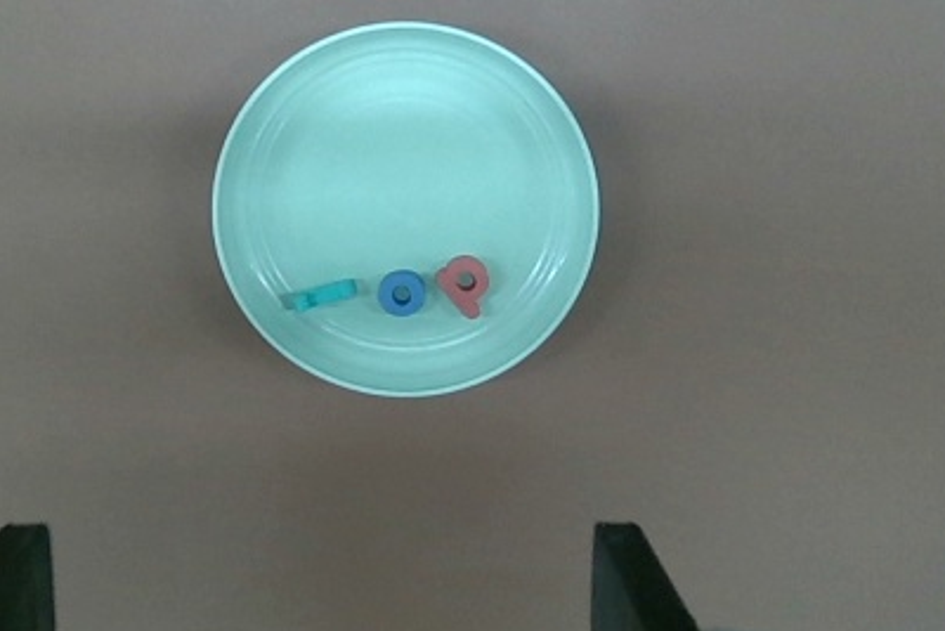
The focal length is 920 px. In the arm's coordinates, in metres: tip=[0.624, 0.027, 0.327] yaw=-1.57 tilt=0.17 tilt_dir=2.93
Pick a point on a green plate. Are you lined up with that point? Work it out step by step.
Green plate: at (405, 145)
Spot straight below the gripper: (385, 155)
Error right in the image ≈ 0.010 m
Error up in the image ≈ 0.005 m
Image right, in the arm's axes = (cos(yaw), sin(yaw)) = (cos(-1.57), sin(-1.57)) = (0.001, -1.000)
Image up, in the arm's axes = (-sin(yaw), cos(yaw)) = (1.000, 0.001)
Move = error right × image right + error up × image up = 0.010 × (0.001, -1.000) + 0.005 × (1.000, 0.001) = (0.005, -0.010) m
Target = tip + move = (0.624, 0.027) + (0.005, -0.010) = (0.629, 0.017) m
Length of the move = √(0.005² + (-0.010)²) = 0.011 m
Lined up (within 0.02 m)? 0.011 < 0.02, so yes
